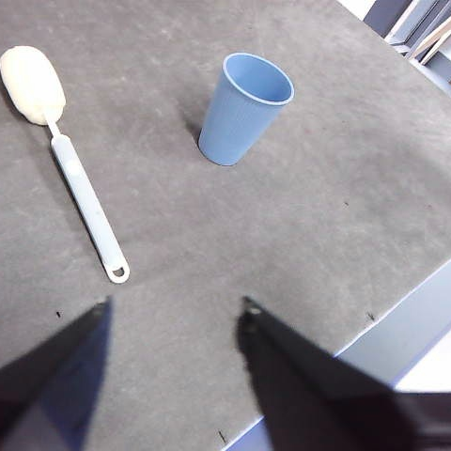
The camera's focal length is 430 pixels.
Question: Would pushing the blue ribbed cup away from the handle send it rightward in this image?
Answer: yes

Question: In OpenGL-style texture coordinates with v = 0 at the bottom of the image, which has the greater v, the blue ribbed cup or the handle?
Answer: the blue ribbed cup

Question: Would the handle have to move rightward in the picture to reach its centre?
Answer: yes

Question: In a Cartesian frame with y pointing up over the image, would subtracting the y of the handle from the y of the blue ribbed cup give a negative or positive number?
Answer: positive

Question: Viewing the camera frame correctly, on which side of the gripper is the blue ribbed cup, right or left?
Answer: right

